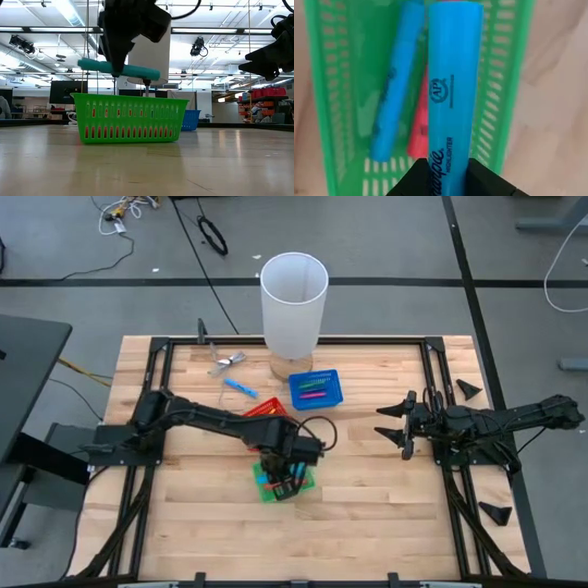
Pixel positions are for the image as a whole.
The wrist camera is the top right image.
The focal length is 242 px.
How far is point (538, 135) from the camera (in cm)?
23.1
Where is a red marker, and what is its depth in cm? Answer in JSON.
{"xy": [420, 123], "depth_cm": 18.2}
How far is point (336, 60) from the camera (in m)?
0.140
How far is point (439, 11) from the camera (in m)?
0.074
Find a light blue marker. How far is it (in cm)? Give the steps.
Location: (446, 105)
Edges: (427, 130), (471, 131)
Apparent span = sqrt((471 - 427)^2 + (131 - 130)^2) = 44 px
Physical span: about 1.6 cm
Depth = focal length * physical span / apparent span = 242 * 1.6 / 44 = 8.8 cm
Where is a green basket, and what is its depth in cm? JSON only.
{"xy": [499, 91], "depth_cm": 15.4}
